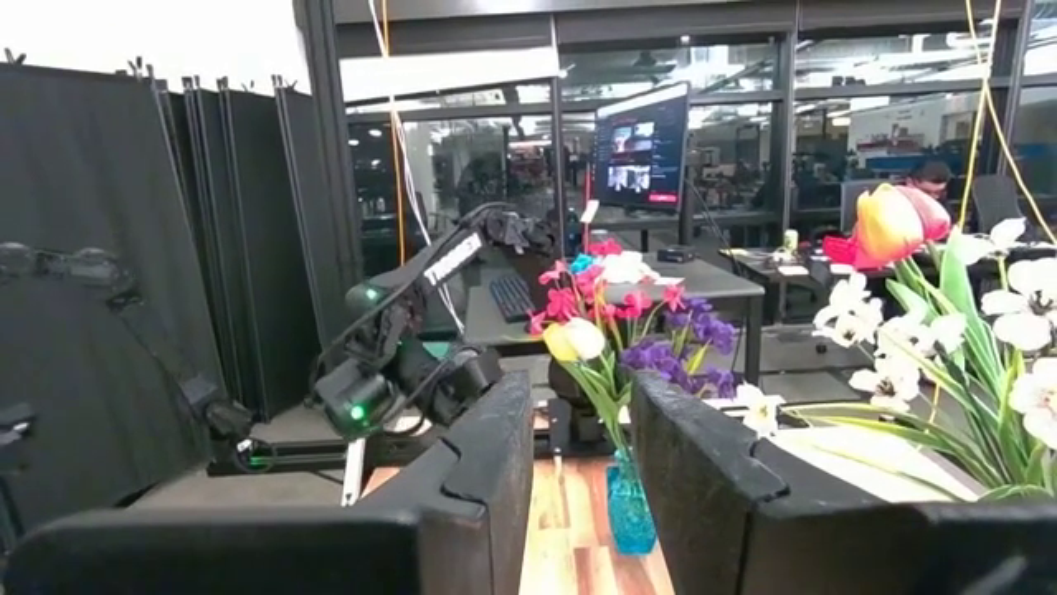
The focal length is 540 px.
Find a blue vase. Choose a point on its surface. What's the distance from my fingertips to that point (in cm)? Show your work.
Where the fingertips would meet: pixel (591, 389), depth ≈ 10.9 cm
Blue vase: pixel (633, 529), depth ≈ 65.5 cm
Forward = object depth - fingertip depth = 65.5 - 10.9 = 54.6 cm
Right of the fingertips ≈ 10.5 cm
Down from the fingertips ≈ 26.6 cm
Total distance = √(forward² + right² + down²) = √(54.6² + 10.5² + 26.6²) = 61.6 cm
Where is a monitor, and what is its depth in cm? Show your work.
Location: (639, 124)
Opposite edges: (638, 208), (642, 95)
Apparent span = √((642 - 638)² + (208 - 95)²) = 113 px
Physical span ≈ 29.7 cm
Depth = focal length × physical span / apparent span = 540 × 29.7 / 113 = 141.9 cm
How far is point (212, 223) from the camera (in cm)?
239.1
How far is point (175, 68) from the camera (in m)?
2.250
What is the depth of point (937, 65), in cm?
344.6
